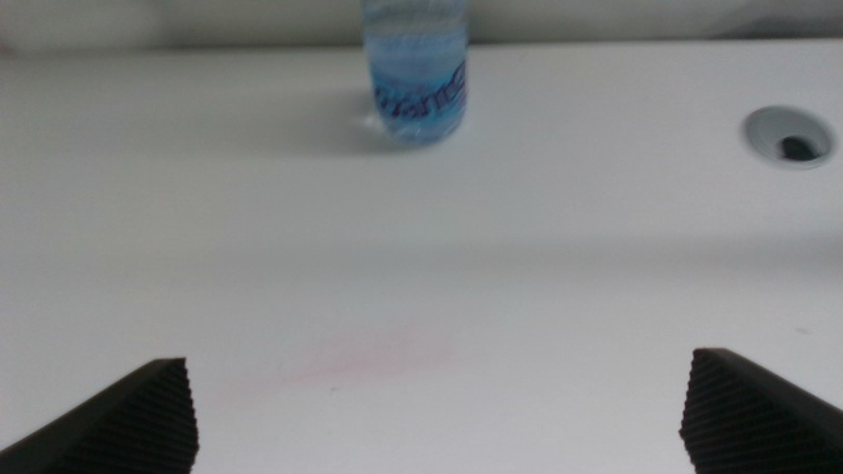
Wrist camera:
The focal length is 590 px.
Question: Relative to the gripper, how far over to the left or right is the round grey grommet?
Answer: The arm's lateral step to align the jaws with the round grey grommet is 234 mm to the right.

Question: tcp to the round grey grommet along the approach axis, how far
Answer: Ignoring sideways offset, the round grey grommet is ahead of the fingertips along the approach axis by 294 mm.

